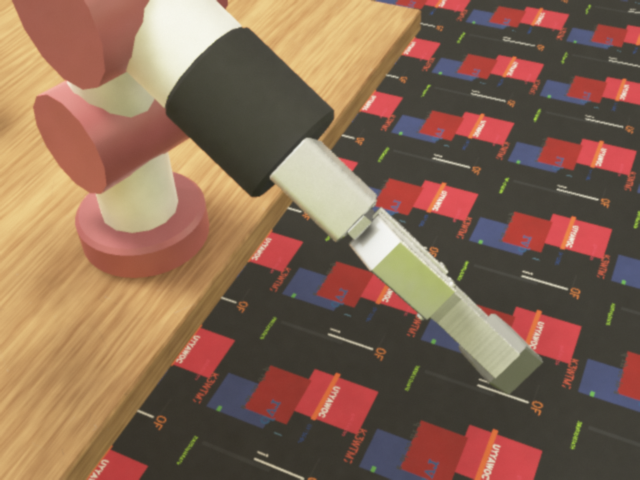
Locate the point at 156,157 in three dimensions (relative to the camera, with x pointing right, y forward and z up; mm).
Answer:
(-133, 666, 67)

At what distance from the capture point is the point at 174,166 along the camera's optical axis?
82.1 centimetres

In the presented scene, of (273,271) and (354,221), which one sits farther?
(273,271)

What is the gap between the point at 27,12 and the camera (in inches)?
18.86

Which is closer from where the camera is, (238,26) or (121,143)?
(238,26)

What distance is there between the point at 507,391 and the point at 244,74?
0.241m

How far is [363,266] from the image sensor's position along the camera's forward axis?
1771 mm

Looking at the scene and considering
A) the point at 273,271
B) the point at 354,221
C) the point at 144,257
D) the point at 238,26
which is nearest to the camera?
the point at 354,221

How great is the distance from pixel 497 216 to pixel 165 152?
1311 millimetres

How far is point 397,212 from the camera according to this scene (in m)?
1.893

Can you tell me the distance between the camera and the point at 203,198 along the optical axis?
2.407 ft

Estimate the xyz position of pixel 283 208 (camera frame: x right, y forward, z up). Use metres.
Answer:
(-0.036, 0.801, 0.031)

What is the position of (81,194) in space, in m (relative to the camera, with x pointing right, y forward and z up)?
(-0.232, 0.794, 0.044)

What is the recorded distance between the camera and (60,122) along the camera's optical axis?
0.620 meters

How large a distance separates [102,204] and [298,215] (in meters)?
1.214

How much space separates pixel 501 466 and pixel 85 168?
1022 millimetres

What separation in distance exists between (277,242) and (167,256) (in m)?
1.138

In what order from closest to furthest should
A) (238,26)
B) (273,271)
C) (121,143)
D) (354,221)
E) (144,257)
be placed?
(354,221) < (238,26) < (121,143) < (144,257) < (273,271)

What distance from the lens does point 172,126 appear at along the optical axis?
0.647 m

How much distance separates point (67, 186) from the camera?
80.4 centimetres

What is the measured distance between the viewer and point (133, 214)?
686 millimetres

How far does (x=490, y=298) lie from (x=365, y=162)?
1.711 feet

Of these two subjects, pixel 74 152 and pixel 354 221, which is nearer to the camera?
pixel 354 221
